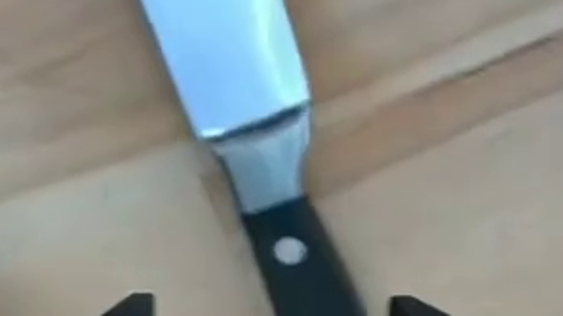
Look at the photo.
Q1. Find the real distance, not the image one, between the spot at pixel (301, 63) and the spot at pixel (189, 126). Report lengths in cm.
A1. Approximately 3.1 cm.

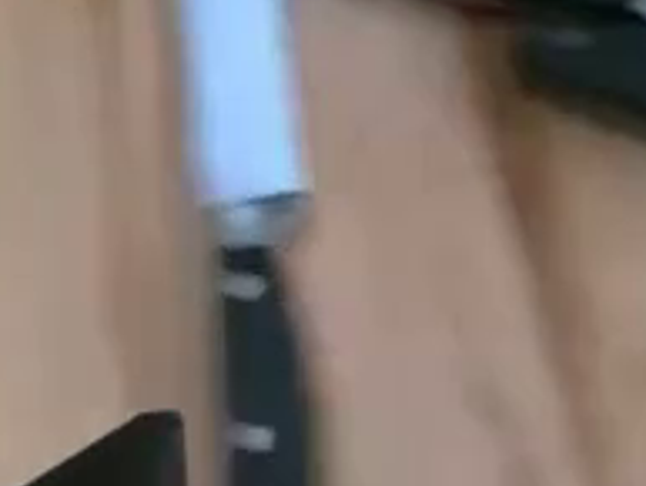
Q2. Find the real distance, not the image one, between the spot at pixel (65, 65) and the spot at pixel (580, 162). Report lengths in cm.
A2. Approximately 14.5 cm.

